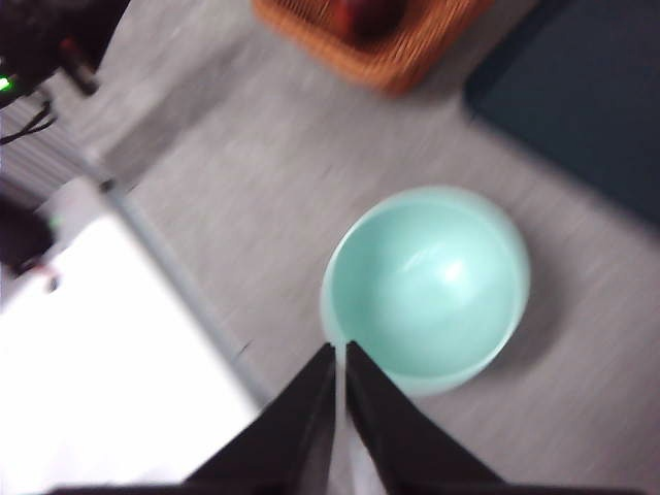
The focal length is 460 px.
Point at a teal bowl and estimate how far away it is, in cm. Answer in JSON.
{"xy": [427, 277], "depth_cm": 33.3}
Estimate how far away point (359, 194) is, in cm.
38.0
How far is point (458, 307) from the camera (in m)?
0.318
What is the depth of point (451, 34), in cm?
37.1
